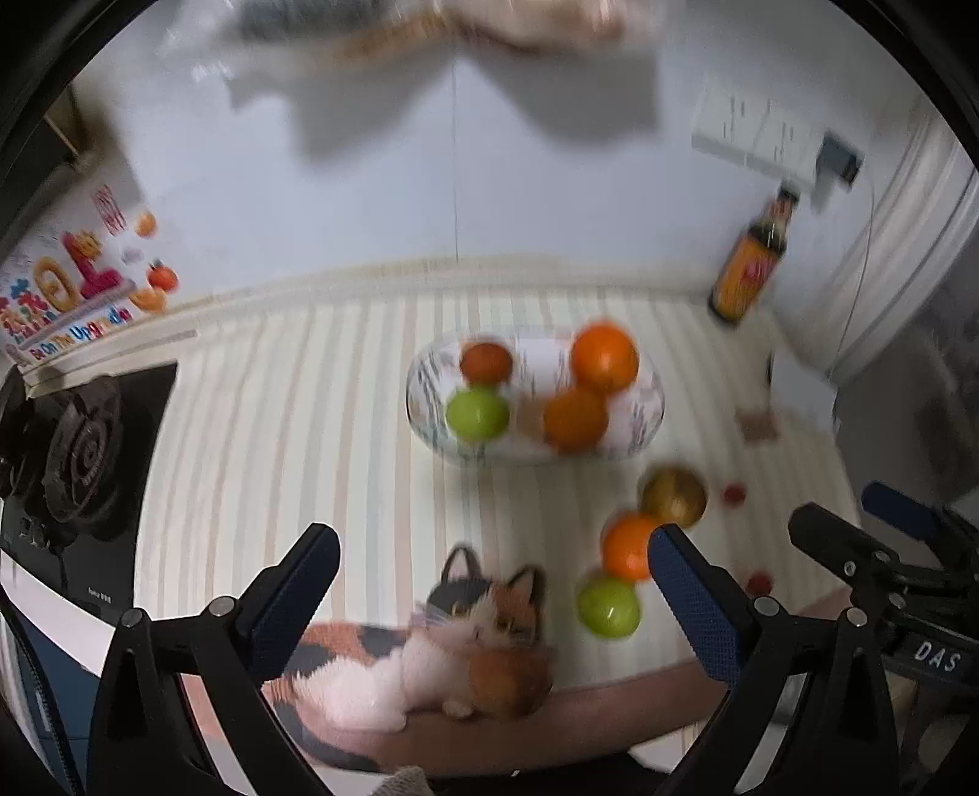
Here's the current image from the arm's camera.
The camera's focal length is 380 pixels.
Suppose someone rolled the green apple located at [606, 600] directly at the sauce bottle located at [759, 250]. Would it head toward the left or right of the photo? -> right
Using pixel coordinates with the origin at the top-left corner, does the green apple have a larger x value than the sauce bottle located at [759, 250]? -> no
